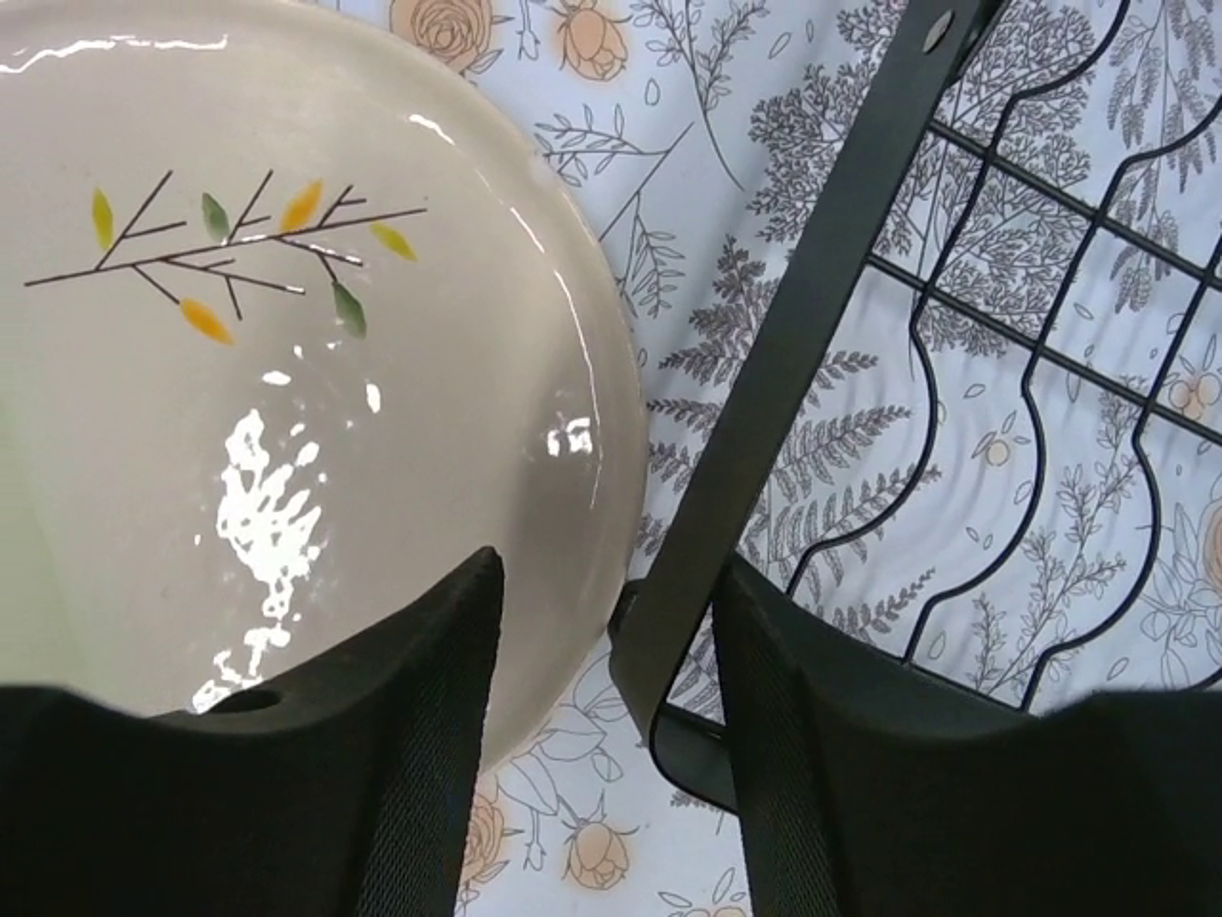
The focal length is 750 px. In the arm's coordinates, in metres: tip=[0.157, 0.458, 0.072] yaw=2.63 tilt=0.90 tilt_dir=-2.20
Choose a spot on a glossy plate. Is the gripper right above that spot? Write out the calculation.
Glossy plate: pixel (319, 362)
Where the gripper would land: (581, 543)
Gap right in the image ≈ -0.064 m
Gap up in the image ≈ 0.045 m
Image right, in the arm's axes = (cos(yaw), sin(yaw)) = (cos(2.63), sin(2.63)) = (-0.872, 0.490)
Image up, in the arm's axes = (-sin(yaw), cos(yaw)) = (-0.490, -0.872)
Move = gap right · image right + gap up · image up = -0.064 · (-0.872, 0.490) + 0.045 · (-0.490, -0.872) = (0.034, -0.071) m
Goal = tip + move = (0.157, 0.458) + (0.034, -0.071) = (0.191, 0.387) m
Length of the move = √(0.034² + (-0.071)²) = 0.079 m
Lined up (within 0.02 m)? 0.079 ≥ 0.02, so no
